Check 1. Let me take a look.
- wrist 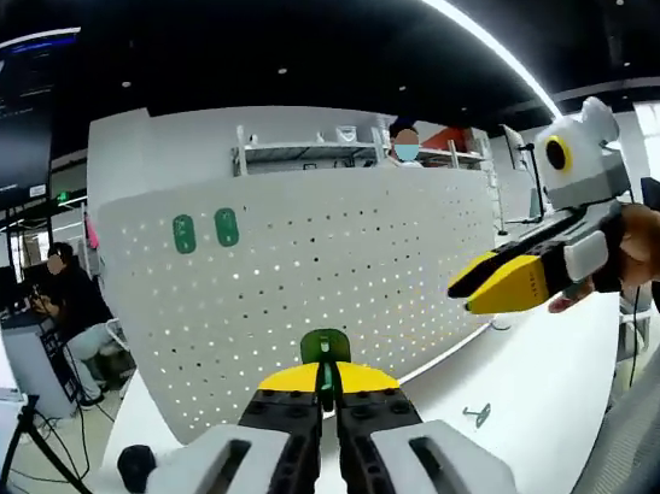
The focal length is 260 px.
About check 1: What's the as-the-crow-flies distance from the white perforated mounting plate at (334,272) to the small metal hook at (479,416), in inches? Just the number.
11.7
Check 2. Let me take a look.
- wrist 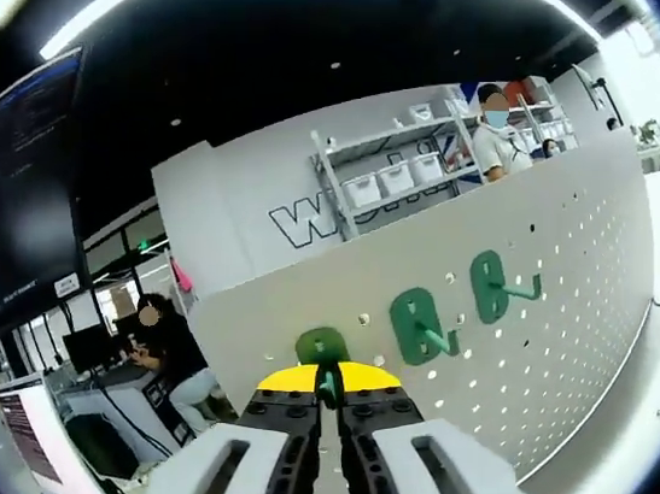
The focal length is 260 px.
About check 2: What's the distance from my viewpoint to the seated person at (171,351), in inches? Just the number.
56.8
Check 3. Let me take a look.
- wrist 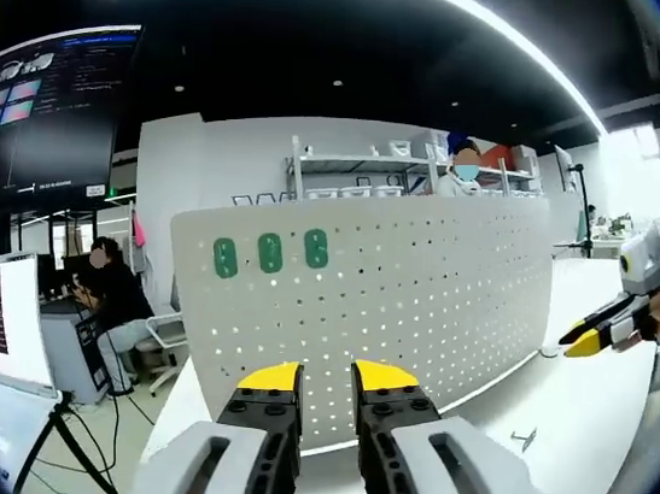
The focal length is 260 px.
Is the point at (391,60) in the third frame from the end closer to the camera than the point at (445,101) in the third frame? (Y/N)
Y
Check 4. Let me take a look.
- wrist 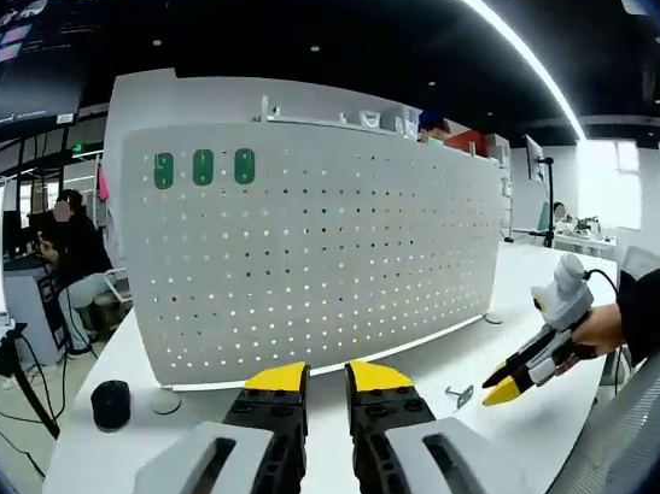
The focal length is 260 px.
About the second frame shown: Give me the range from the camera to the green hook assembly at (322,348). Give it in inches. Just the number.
4.6
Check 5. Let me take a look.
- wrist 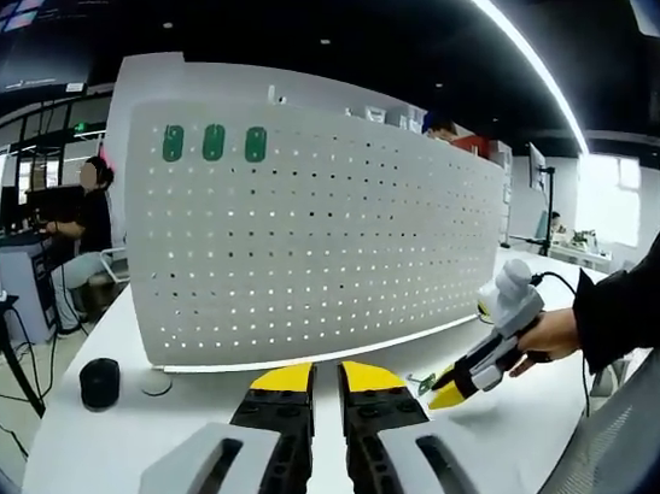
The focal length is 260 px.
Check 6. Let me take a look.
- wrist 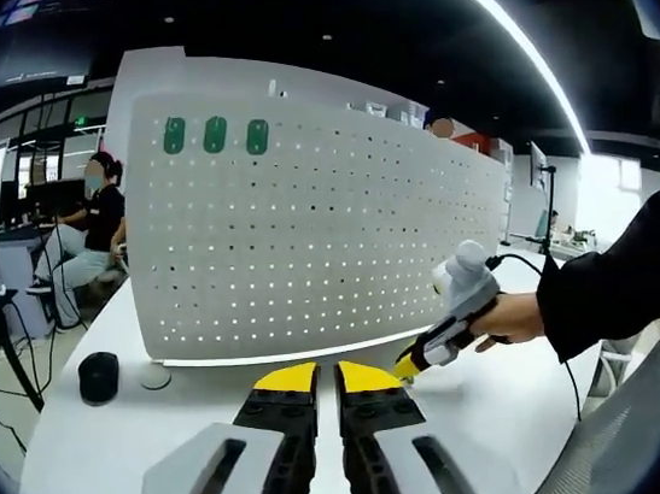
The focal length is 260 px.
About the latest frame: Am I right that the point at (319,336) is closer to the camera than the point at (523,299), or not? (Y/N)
N
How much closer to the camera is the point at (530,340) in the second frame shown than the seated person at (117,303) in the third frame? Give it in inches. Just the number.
47.4
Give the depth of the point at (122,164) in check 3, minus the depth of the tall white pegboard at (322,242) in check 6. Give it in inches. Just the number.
88.0
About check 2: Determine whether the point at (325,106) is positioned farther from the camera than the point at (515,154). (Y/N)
Y
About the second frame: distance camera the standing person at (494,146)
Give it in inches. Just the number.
49.1
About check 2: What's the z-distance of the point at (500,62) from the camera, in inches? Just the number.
92.2
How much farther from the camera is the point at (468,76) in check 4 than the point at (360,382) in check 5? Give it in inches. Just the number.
87.8
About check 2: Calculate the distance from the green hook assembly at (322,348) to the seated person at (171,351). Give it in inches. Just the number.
73.1
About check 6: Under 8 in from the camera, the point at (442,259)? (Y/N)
N
